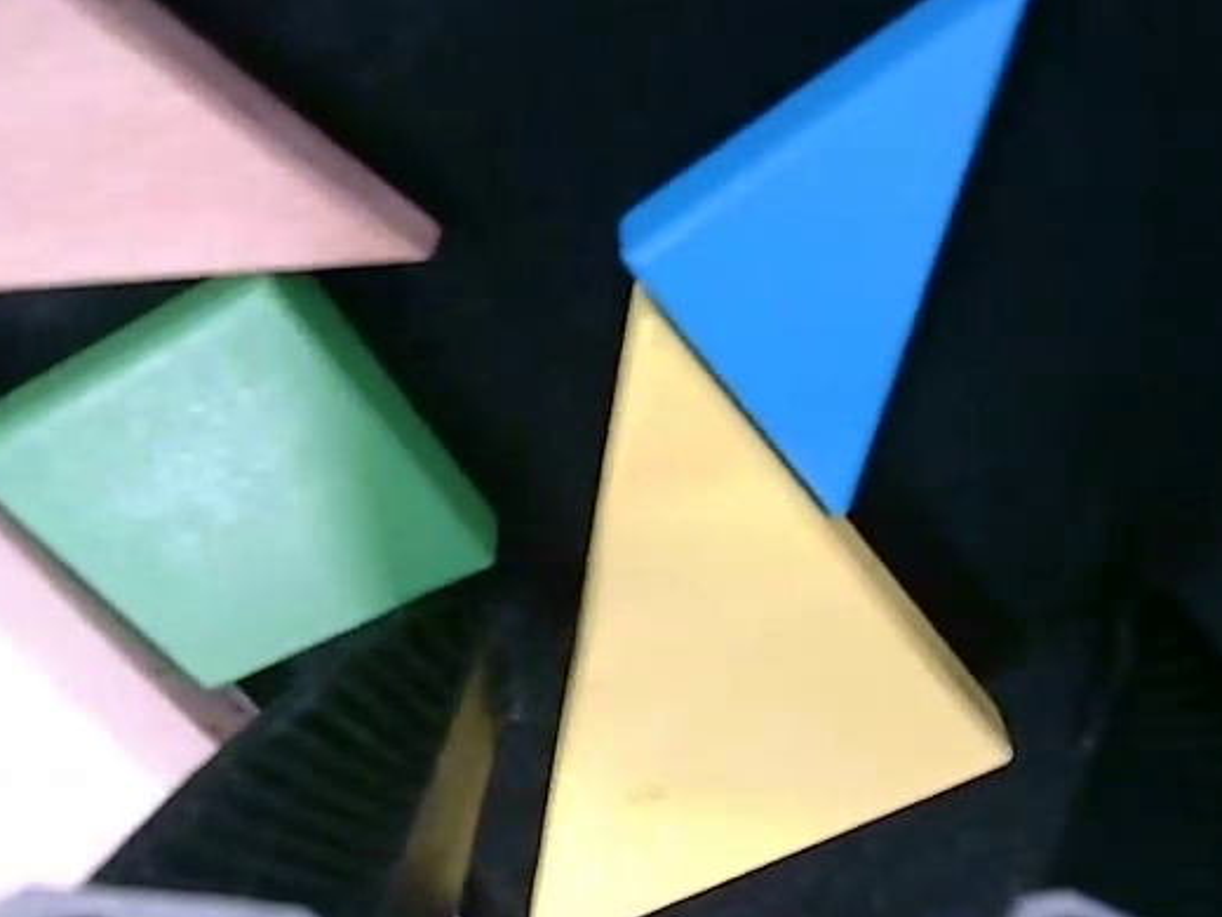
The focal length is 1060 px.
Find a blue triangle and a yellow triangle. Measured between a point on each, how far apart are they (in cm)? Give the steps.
Blue triangle: at (823, 241), depth ≈ 8.0 cm
Yellow triangle: at (732, 687), depth ≈ 10.9 cm
Offset across the image ≈ 4.1 cm
Depth offset = 10.9 − 8.0 = 2.9 cm
Straight-line distance = √(offset across the image² + depth offset²) = √(4.1² + 2.9²) = 5.0 cm
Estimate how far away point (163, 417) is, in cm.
8.9
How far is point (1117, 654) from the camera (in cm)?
10.3
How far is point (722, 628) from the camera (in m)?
0.10
